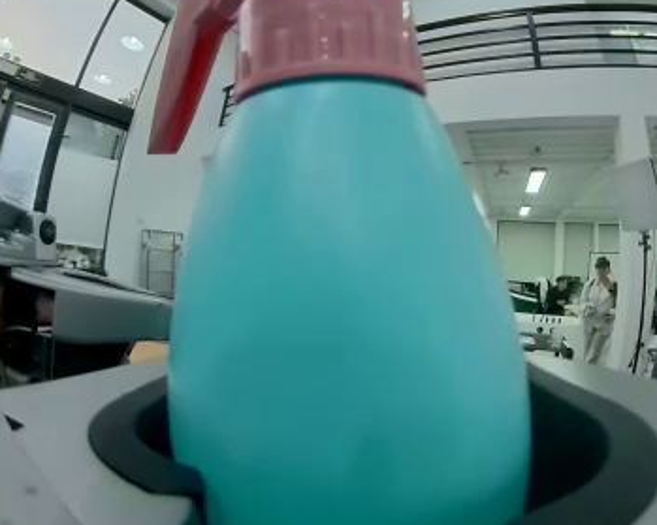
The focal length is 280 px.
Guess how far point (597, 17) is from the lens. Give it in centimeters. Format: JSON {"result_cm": 128}
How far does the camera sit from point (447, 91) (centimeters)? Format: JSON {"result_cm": 199}
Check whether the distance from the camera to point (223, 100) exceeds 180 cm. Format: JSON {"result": true}
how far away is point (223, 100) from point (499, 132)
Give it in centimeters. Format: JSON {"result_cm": 415}
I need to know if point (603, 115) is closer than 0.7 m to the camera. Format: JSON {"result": false}
